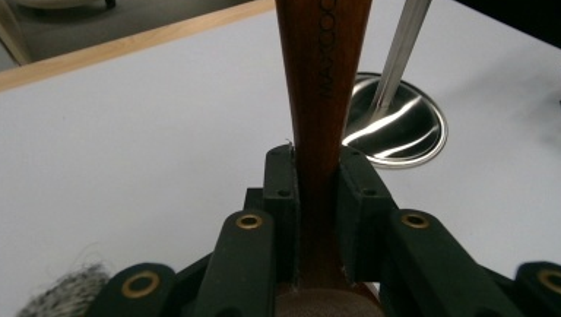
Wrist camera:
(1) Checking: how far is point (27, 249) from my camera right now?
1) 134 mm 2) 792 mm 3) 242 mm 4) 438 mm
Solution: 3) 242 mm
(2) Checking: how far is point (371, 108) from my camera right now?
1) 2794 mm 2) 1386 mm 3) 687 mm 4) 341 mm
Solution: 4) 341 mm
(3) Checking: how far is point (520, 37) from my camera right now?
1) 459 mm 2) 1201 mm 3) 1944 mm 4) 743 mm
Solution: 1) 459 mm
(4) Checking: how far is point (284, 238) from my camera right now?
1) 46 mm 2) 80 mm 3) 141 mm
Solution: 2) 80 mm
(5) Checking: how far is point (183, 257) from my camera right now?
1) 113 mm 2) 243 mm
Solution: 2) 243 mm
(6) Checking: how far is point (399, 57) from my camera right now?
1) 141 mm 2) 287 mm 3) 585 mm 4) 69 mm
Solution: 2) 287 mm
